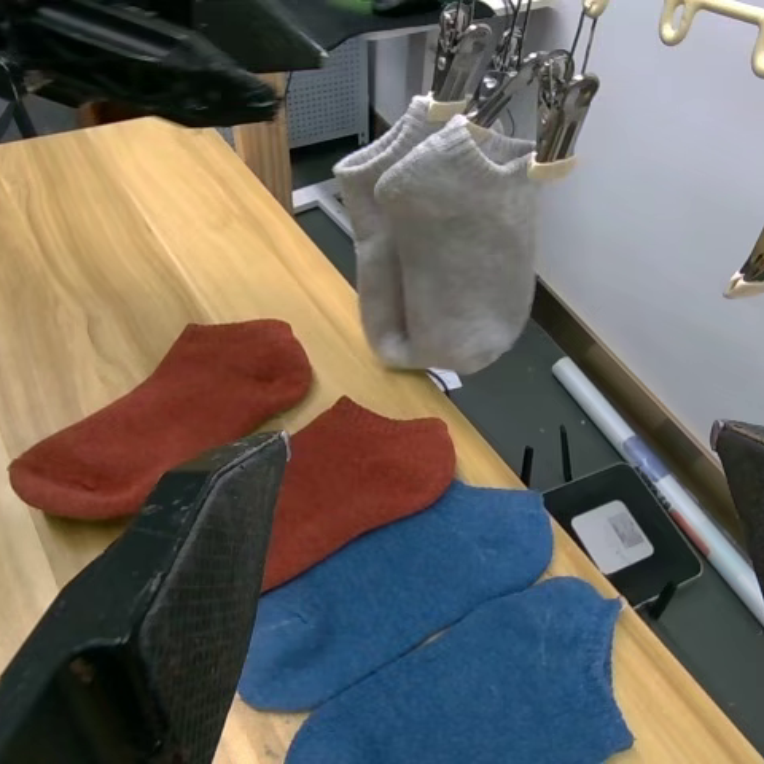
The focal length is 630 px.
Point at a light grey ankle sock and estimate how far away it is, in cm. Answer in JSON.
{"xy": [459, 198], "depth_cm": 28.6}
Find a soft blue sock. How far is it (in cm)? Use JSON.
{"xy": [413, 576], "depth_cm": 31.5}
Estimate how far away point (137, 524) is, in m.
0.070
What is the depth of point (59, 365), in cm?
38.0
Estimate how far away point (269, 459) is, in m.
0.096
